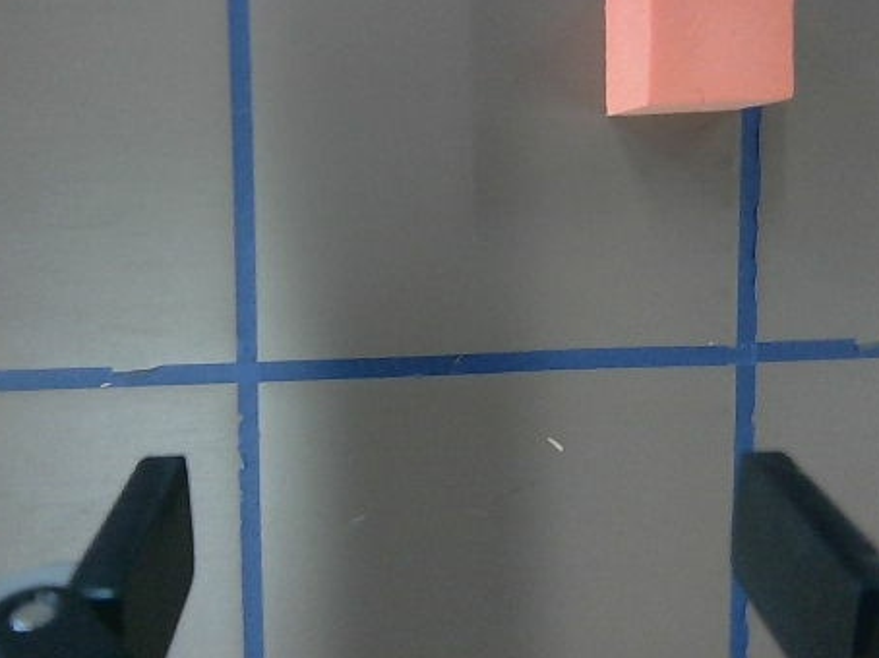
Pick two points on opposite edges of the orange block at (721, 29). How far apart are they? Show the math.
Real size ≈ 7.8 cm
Edge pixels: (607, 34), (793, 27)
Apparent size = √((793 − 607)² + (34 − 27)²) = 186 px
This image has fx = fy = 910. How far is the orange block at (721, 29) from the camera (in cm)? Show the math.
Depth = focal length × real size ÷ apparent size = 910 × 7.8 ÷ 186 = 38.2 cm
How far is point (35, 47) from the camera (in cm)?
41.5
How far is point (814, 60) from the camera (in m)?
0.428
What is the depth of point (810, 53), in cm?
42.7
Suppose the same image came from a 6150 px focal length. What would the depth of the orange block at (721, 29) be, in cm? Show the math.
Depth = focal length × real size ÷ apparent size = 6150 × 7.8 ÷ 186 = 257.9 cm
